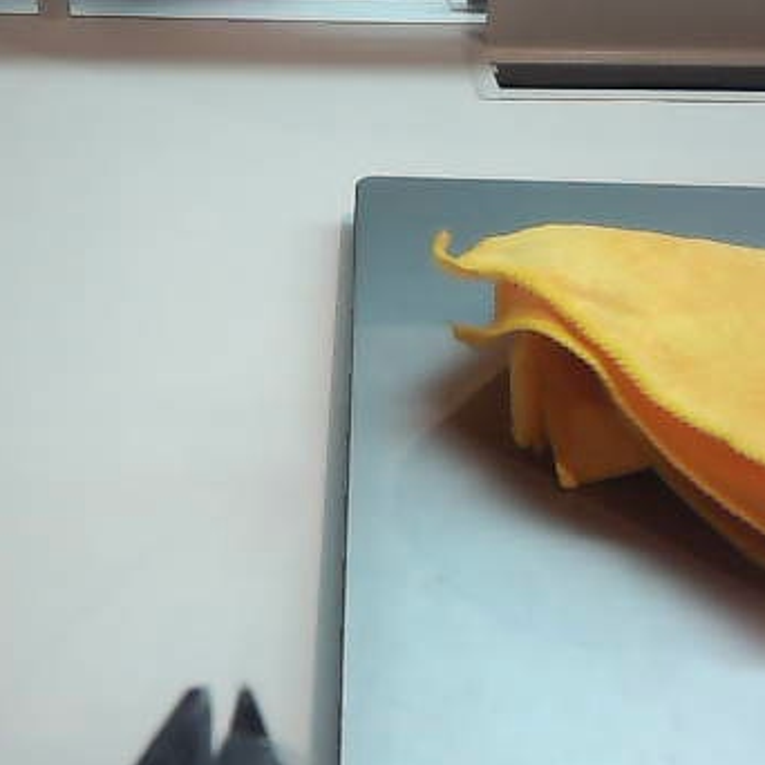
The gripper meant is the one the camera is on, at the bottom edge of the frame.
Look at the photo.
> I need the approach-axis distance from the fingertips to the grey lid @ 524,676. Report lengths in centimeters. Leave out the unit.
10.9
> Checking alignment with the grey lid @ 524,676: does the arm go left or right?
right
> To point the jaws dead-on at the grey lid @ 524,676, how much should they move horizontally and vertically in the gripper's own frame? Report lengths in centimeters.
right: 5.8, down: 11.4
